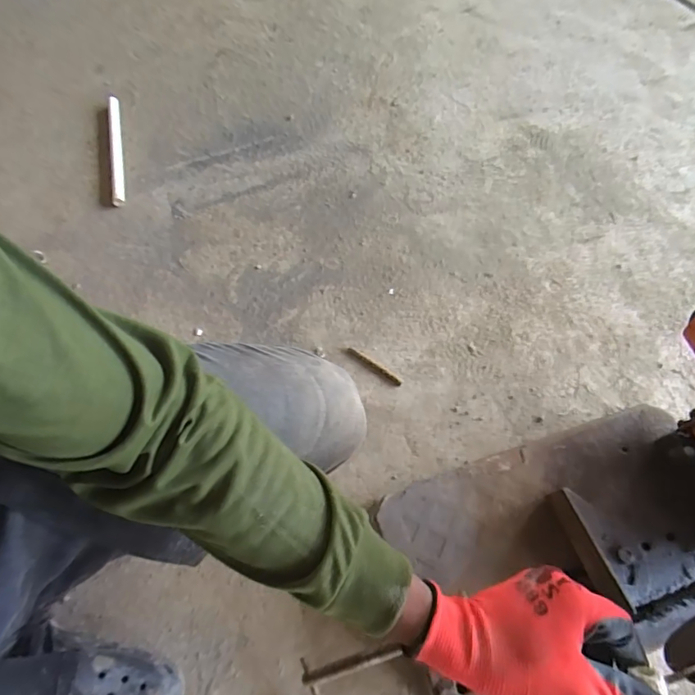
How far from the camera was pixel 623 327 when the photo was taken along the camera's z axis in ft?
2.656

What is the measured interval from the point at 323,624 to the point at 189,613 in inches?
6.97

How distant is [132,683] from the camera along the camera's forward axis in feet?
1.767

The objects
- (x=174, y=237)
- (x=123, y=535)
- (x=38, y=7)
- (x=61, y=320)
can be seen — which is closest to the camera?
(x=61, y=320)

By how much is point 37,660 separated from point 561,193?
3.460 feet

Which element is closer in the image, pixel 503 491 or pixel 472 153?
pixel 503 491

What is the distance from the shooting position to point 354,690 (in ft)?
1.877

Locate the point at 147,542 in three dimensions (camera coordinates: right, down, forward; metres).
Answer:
(-0.169, 0.165, 0.394)

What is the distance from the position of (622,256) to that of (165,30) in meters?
1.214

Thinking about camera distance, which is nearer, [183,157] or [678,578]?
[678,578]

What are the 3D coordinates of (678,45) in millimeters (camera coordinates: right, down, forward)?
(818, -747, 1152)

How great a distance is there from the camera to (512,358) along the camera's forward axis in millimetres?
782

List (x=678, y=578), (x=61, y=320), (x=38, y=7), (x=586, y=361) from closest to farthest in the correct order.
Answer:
(x=61, y=320) < (x=678, y=578) < (x=586, y=361) < (x=38, y=7)

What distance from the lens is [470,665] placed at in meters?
0.297

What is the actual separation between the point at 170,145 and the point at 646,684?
114.4cm

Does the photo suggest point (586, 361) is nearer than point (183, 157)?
Yes

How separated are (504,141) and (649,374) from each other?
0.570 m

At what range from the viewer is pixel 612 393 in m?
0.755

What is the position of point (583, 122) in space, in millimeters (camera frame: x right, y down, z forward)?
(530, -505, 1045)

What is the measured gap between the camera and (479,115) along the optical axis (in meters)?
1.055

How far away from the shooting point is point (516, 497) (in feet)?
1.990

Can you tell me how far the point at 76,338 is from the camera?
266 mm

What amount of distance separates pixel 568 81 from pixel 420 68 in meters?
0.345
